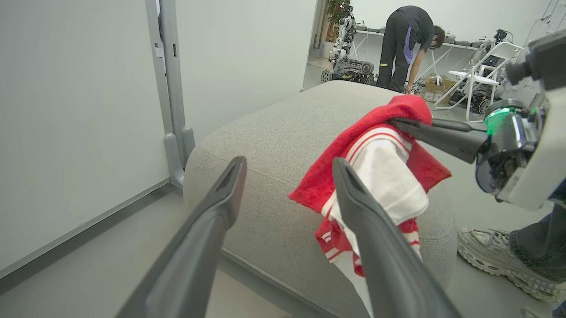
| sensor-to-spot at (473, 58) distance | 2.5m |
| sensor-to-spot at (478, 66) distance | 2.1m |
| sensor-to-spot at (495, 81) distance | 2.0m |
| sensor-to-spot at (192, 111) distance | 0.7m |
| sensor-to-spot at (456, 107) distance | 2.5m |
